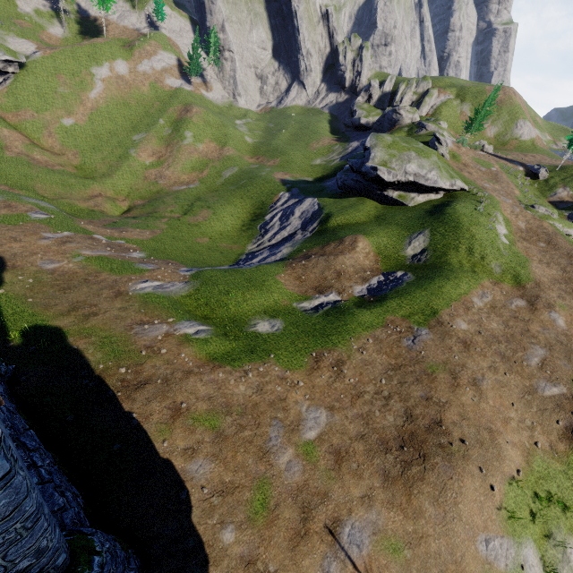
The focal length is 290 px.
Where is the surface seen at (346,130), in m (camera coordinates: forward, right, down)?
(65.94, 13.91, -35.96)

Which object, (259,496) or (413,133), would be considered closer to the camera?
(259,496)

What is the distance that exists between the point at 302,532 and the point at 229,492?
3.31m

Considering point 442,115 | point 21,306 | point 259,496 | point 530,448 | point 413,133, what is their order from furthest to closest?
point 442,115
point 413,133
point 21,306
point 530,448
point 259,496

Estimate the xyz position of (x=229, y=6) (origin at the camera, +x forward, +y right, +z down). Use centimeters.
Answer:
(6756, -1341, -6598)

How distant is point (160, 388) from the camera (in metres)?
15.0

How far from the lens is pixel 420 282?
977 inches

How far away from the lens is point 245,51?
7075 centimetres

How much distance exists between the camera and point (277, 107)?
241 ft

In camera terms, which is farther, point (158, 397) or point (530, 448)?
point (530, 448)

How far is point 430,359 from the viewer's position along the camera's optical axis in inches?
740

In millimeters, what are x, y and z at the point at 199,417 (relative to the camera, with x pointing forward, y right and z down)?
(14227, -4335, 6513)

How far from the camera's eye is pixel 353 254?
29.4 meters

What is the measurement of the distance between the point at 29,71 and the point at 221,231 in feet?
155

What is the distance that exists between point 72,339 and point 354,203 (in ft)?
107

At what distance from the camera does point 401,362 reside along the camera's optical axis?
18734 mm

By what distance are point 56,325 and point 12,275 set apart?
7532mm

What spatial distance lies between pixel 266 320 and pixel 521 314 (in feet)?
66.3

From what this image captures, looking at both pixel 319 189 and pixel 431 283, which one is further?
pixel 319 189

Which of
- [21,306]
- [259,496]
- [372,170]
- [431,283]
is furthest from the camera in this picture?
[372,170]

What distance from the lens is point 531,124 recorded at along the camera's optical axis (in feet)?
208

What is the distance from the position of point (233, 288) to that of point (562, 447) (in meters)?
23.6

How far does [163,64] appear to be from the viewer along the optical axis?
63.9 metres
